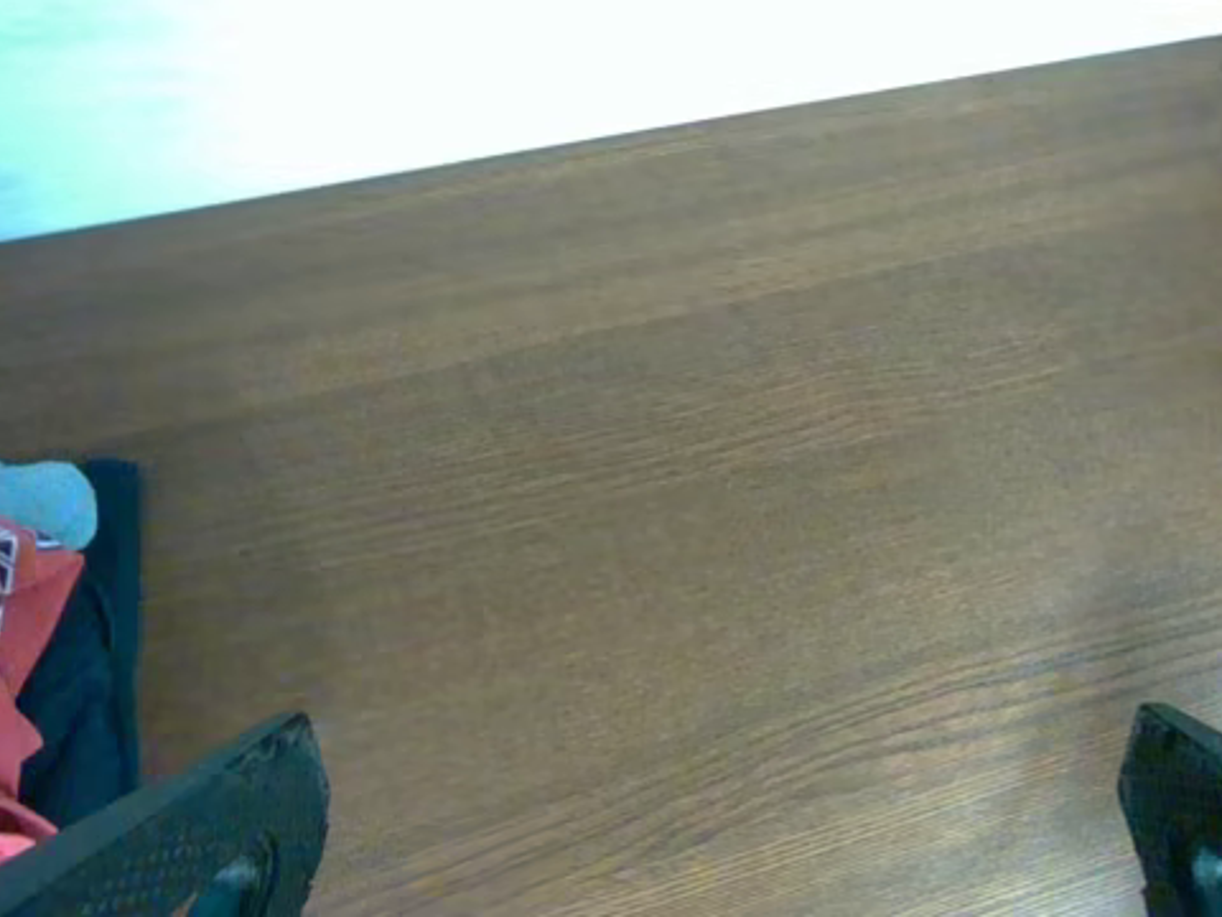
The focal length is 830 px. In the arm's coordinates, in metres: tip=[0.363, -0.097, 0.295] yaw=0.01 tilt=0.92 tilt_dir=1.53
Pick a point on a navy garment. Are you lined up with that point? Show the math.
Navy garment: at (75, 701)
Spot straight below the gripper: (684, 838)
Gap right in the picture ~ -0.256 m
Gap up in the picture ~ 0.048 m
Picture right, in the arm's axes = (cos(yaw), sin(yaw)) = (cos(0.01), sin(0.01)) = (1.000, 0.010)
Picture up, in the arm's axes = (-sin(yaw), cos(yaw)) = (-0.010, 1.000)
Move = gap right * picture right + gap up * picture up = -0.256 * (1.000, 0.010) + 0.048 * (-0.010, 1.000) = (-0.256, 0.045) m
Goal = tip + move = (0.363, -0.097) + (-0.256, 0.045) = (0.107, -0.052) m
Distance to move = sqrt((-0.256)**2 + 0.045**2) = 0.260 m
Lined up (within 0.02 m)? 0.260 >= 0.02, so no
